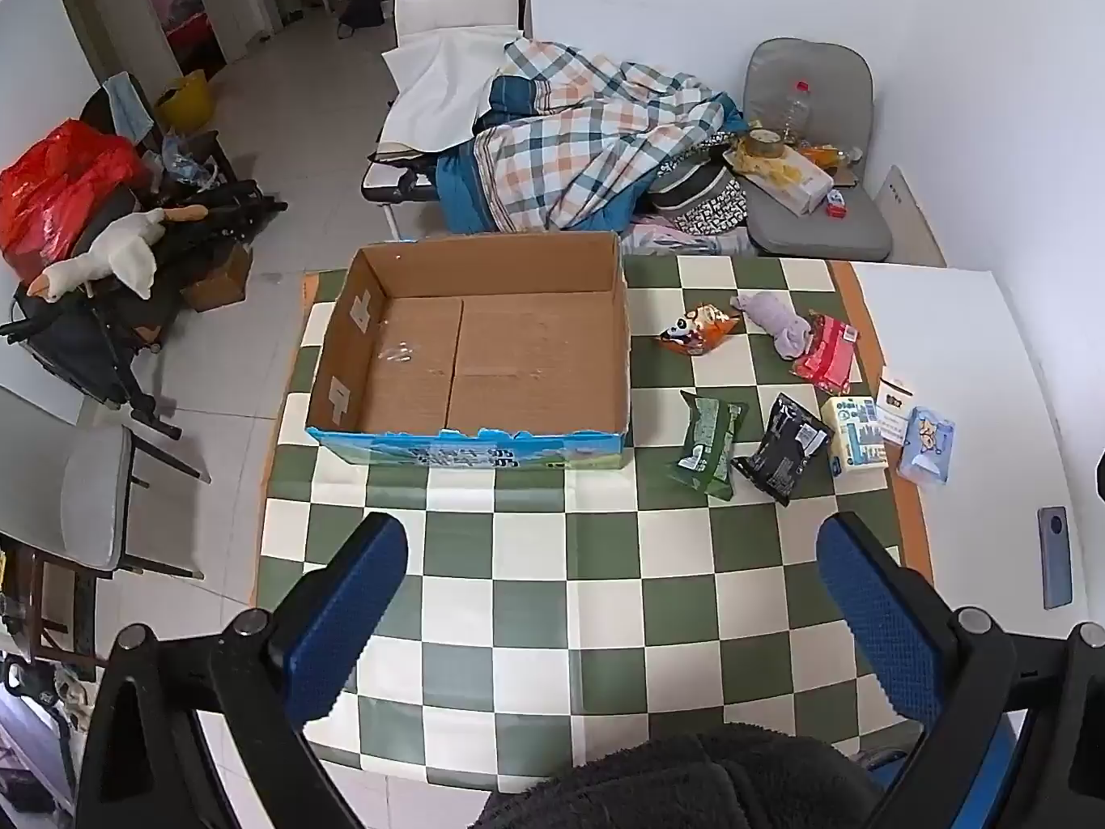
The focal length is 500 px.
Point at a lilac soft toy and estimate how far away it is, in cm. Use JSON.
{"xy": [789, 332], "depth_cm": 58.5}
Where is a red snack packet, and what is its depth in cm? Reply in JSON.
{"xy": [825, 364], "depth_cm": 58.0}
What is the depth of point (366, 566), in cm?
9.1
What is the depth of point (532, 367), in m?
0.59
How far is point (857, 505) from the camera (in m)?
0.52
